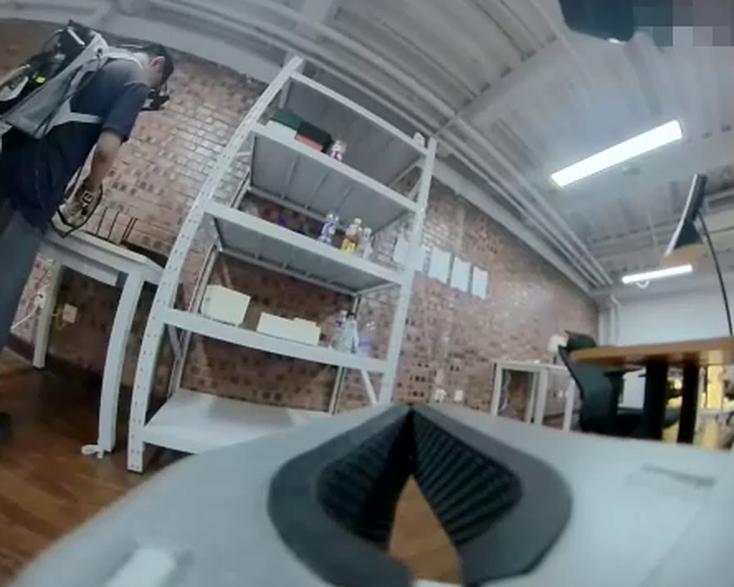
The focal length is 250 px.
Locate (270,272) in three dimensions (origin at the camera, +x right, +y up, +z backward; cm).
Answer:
(-59.8, 12.9, -150.3)

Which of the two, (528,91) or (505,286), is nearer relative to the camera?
(528,91)

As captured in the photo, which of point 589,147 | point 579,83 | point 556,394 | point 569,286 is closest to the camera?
point 579,83

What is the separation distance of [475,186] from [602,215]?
6.499 feet

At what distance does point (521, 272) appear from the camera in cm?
264.8

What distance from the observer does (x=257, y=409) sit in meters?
1.27

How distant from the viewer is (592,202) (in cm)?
215.8

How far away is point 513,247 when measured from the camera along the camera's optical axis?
2.62 metres

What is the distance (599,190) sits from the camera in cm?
207.6

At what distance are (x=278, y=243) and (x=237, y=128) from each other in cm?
111.5

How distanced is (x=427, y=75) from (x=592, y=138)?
5.556ft

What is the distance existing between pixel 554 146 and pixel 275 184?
2587 mm

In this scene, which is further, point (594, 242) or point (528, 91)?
point (594, 242)

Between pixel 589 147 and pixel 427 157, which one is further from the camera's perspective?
pixel 589 147

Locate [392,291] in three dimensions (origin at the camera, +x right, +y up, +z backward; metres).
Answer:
(0.194, 0.012, -1.880)

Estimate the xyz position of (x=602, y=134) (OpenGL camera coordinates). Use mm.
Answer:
(2175, 1492, -1474)

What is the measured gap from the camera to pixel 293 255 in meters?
1.25

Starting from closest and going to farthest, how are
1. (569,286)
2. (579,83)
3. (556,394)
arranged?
(579,83), (556,394), (569,286)

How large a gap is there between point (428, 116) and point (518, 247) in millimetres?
1869

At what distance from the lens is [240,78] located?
1.49 metres

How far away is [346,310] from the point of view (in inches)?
66.66

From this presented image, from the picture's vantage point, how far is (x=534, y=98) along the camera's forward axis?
1490 millimetres

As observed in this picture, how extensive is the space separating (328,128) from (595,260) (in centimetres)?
411.8
